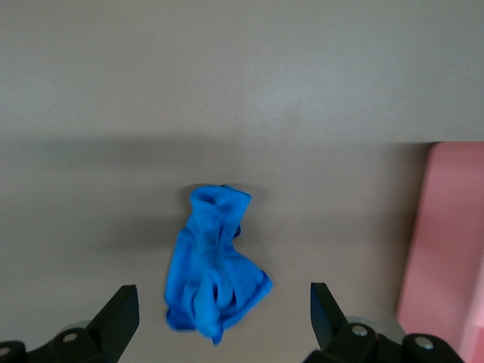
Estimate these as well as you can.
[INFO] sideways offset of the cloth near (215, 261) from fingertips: left by 1.3cm
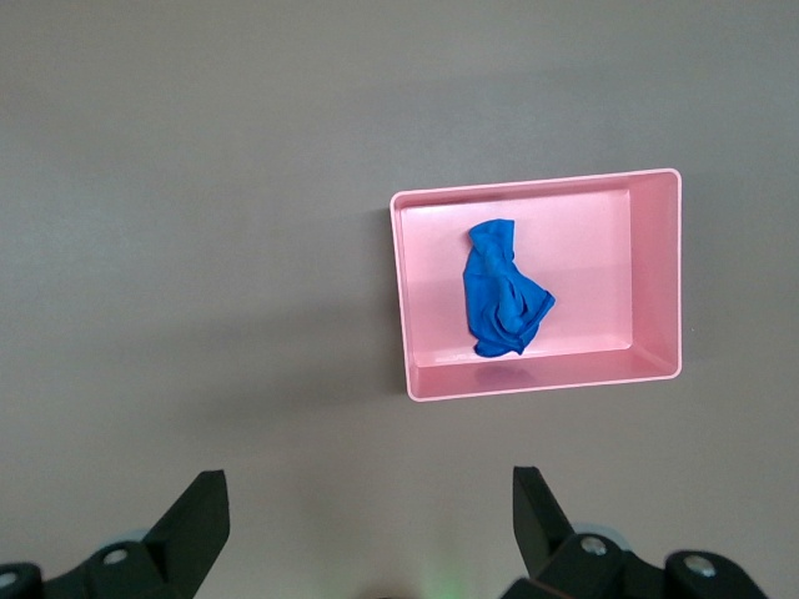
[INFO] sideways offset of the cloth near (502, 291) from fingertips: right by 13.4cm
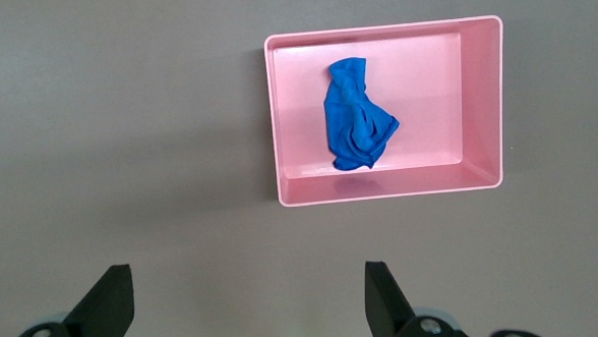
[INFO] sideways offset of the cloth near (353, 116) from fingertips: right by 13.0cm
